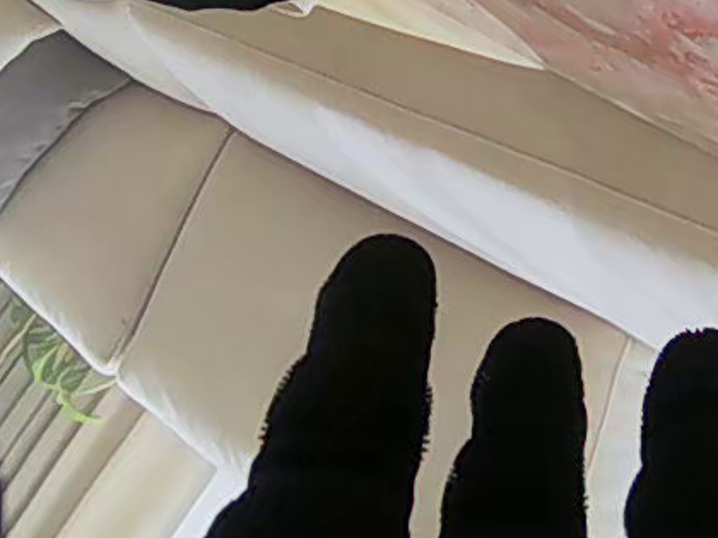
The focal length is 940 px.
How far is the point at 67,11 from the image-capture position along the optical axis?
930 millimetres

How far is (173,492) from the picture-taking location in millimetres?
699

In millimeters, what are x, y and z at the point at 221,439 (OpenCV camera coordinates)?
(-94, 118, 695)

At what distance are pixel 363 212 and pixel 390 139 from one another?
0.059 m

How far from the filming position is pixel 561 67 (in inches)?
23.15

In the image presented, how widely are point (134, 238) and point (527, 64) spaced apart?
36.2 centimetres

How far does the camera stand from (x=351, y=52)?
0.750 m

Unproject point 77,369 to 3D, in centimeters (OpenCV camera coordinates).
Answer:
(-21.9, 7.6, 77.7)

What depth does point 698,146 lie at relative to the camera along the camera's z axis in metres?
0.570

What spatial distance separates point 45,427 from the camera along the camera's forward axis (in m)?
0.772

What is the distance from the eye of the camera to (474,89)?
2.230 feet

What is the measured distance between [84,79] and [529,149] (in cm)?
46.8

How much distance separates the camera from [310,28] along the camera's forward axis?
0.779 meters

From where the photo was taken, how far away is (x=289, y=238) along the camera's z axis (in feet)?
2.375

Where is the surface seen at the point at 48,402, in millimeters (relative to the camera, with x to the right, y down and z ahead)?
(-241, 101, 779)

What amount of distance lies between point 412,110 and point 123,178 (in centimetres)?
27.7

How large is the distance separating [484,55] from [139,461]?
391mm
